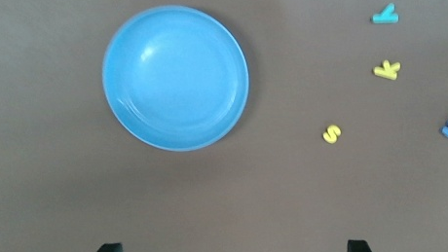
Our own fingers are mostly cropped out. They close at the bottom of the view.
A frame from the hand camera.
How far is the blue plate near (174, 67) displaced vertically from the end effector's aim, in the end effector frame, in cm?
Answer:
Estimate: 8.4 centimetres up.
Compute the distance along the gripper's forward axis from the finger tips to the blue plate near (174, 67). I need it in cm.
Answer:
The blue plate near (174, 67): 37.1 centimetres.
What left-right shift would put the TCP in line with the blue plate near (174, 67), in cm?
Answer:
11.1 centimetres left or so.
